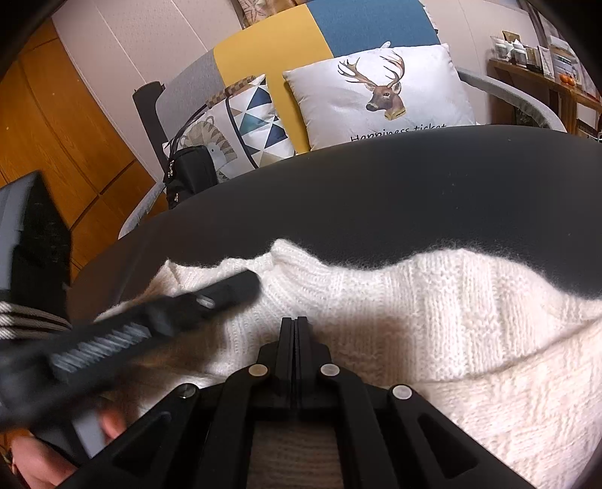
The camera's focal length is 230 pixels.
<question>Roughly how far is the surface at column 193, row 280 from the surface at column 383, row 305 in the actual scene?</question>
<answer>15.1 cm.</answer>
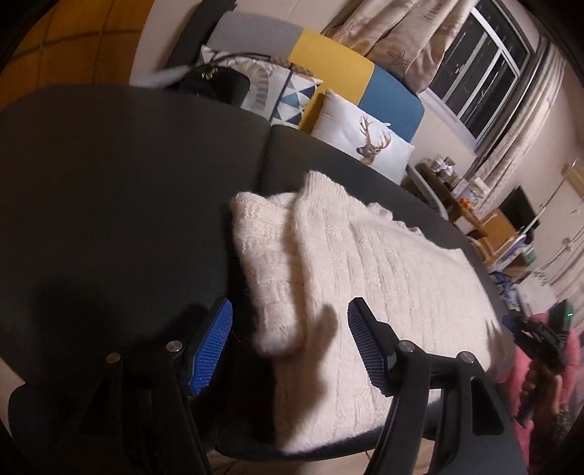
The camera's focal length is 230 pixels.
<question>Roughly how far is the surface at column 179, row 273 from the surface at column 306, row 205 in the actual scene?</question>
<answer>12.7 cm.</answer>
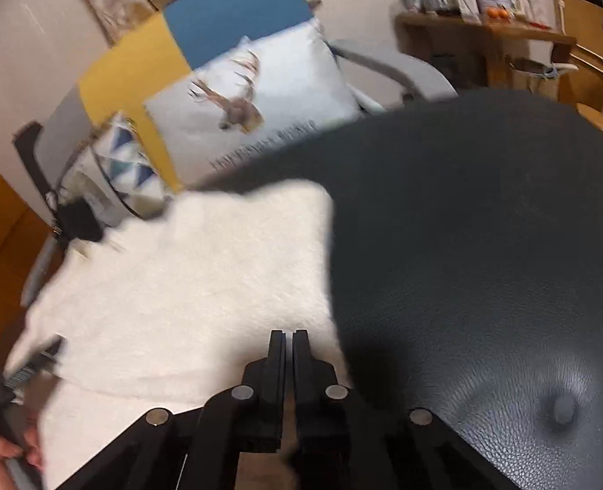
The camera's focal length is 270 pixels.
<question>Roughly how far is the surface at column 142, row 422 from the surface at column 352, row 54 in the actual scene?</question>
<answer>72.8 cm.</answer>
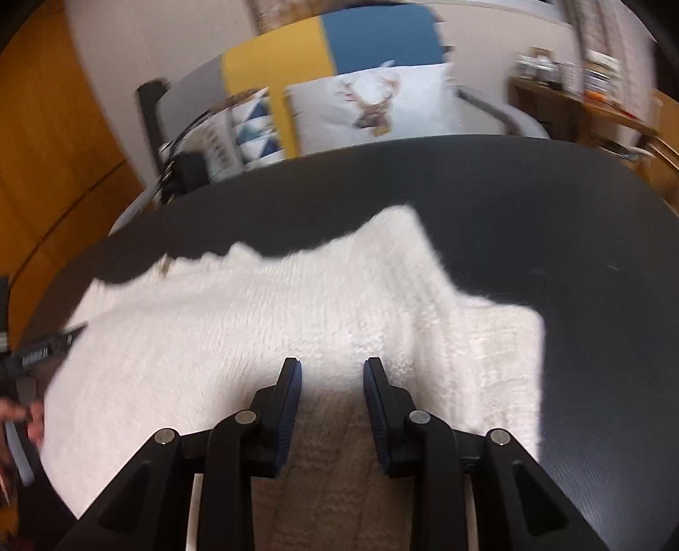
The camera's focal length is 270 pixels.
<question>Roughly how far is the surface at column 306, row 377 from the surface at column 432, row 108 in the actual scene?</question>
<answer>80.9 cm.</answer>
